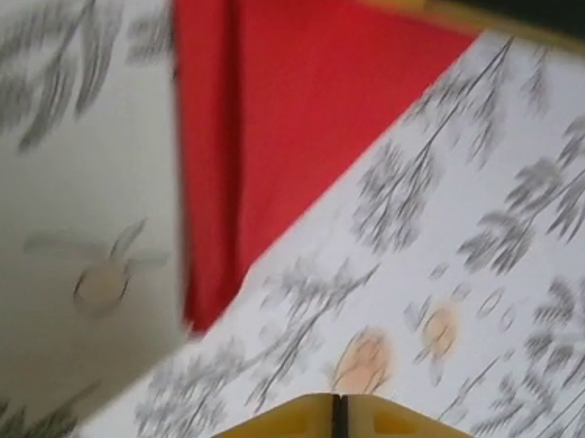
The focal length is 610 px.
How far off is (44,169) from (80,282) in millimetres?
19

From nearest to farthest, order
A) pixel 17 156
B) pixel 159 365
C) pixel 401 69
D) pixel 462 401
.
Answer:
1. pixel 17 156
2. pixel 159 365
3. pixel 401 69
4. pixel 462 401

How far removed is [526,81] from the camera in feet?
0.52

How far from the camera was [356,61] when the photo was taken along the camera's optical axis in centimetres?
12.1

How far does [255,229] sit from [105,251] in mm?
27

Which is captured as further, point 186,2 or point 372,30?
point 372,30

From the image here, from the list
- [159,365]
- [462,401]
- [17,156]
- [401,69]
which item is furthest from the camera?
[462,401]

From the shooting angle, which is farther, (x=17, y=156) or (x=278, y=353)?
(x=278, y=353)

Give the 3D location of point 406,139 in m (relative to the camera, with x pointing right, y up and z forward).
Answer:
(0.025, 0.018, 0.134)

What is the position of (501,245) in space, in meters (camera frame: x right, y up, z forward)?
(0.058, -0.007, 0.165)

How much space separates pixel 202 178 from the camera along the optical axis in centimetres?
10.5

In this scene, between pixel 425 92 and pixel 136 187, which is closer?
pixel 136 187

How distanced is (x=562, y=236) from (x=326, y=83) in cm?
10.6

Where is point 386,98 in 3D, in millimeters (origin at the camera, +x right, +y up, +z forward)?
(20, 26, 128)

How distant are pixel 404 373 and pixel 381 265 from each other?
31 mm

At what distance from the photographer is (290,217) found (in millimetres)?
118

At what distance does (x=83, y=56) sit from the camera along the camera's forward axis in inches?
3.57

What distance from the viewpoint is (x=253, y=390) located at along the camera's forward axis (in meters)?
0.12

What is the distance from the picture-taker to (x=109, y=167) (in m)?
0.10

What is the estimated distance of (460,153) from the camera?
0.15 m

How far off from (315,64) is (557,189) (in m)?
0.10

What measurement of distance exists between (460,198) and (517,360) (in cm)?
6.3

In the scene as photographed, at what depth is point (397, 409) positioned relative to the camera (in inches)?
3.30
